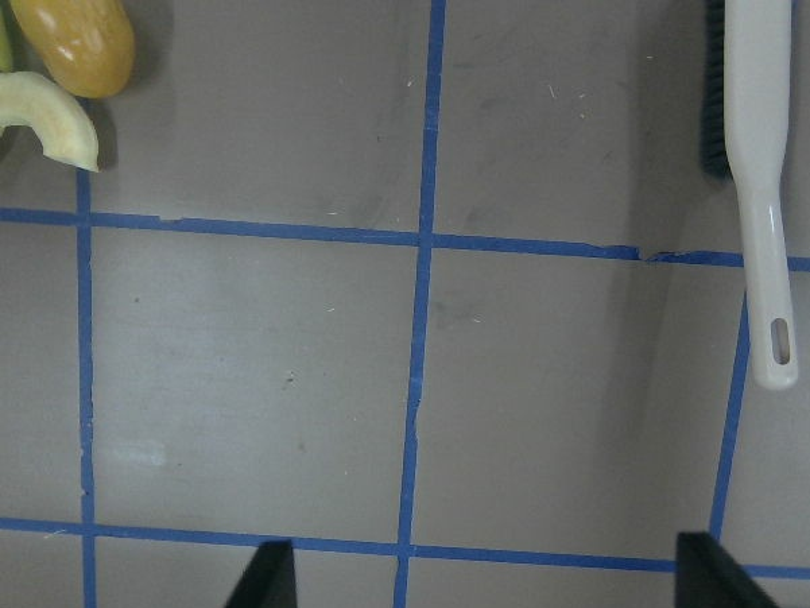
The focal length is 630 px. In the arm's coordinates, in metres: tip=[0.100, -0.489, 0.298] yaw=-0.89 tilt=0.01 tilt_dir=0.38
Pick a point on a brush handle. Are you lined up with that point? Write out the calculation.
Brush handle: at (756, 23)
Where the gripper would land: (452, 366)
Offset right in the picture ~ 0.185 m
Offset up in the picture ~ 0.213 m
Picture right, in the arm's axes = (cos(yaw), sin(yaw)) = (cos(-0.89), sin(-0.89)) = (0.629, -0.777)
Picture up, in the arm's axes = (-sin(yaw), cos(yaw)) = (0.777, 0.629)
Move = offset right * picture right + offset up * picture up = 0.185 * (0.629, -0.777) + 0.213 * (0.777, 0.629) = (0.282, -0.010) m
Target = tip + move = (0.100, -0.489) + (0.282, -0.010) = (0.382, -0.499) m
Distance to move = sqrt(0.282**2 + (-0.010)**2) = 0.282 m
Lined up (within 0.02 m)? 0.282 >= 0.02, so no
